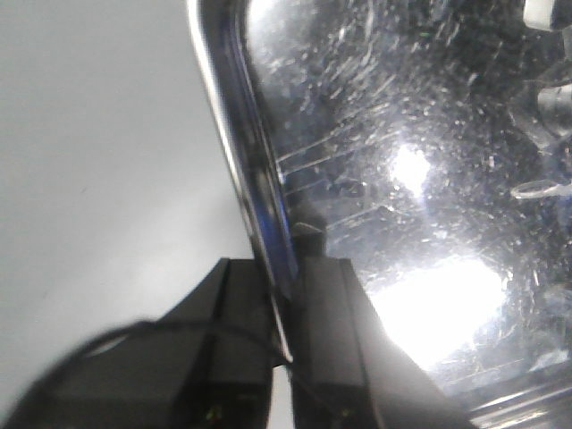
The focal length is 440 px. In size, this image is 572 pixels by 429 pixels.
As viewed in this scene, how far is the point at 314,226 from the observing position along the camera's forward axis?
0.143 meters

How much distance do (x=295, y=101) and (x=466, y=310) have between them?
93 mm

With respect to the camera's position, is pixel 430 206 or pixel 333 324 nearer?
pixel 333 324

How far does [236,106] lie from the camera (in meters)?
0.124

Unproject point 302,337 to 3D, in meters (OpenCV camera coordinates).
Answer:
(0.005, 0.030, 0.091)

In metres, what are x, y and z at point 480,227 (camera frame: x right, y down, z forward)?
(0.067, 0.011, 0.146)

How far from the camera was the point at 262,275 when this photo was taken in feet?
0.367

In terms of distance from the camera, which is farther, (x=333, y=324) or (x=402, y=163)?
(x=402, y=163)

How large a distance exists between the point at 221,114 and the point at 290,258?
1.77 inches

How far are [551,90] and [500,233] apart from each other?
0.047m

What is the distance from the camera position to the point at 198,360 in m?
0.071

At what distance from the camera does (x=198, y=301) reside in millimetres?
97

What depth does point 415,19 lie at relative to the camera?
0.128 metres

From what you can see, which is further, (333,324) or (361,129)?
(361,129)

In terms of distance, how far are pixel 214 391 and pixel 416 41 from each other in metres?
0.112

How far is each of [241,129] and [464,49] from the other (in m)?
0.069

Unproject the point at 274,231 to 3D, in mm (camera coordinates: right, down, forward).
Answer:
(0, 11, 127)

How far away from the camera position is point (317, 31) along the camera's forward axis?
12.7 centimetres

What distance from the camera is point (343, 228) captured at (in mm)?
145

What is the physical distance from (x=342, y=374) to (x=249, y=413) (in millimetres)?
18

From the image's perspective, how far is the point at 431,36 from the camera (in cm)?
13.2
